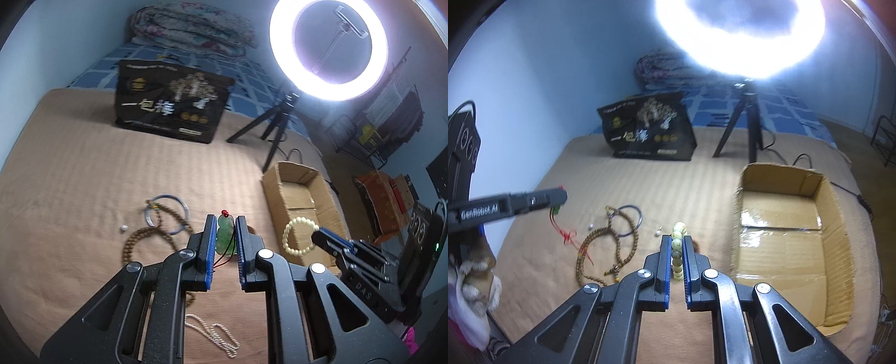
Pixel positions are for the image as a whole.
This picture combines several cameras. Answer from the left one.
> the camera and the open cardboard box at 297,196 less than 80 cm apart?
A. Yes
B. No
A
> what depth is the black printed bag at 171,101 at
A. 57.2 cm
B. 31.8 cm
B
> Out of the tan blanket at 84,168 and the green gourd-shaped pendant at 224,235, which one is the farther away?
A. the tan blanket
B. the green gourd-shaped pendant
A
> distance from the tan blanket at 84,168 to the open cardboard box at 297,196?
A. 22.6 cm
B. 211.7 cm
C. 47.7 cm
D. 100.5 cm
C
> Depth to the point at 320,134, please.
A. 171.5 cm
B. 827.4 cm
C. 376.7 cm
A
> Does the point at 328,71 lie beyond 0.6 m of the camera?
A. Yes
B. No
B
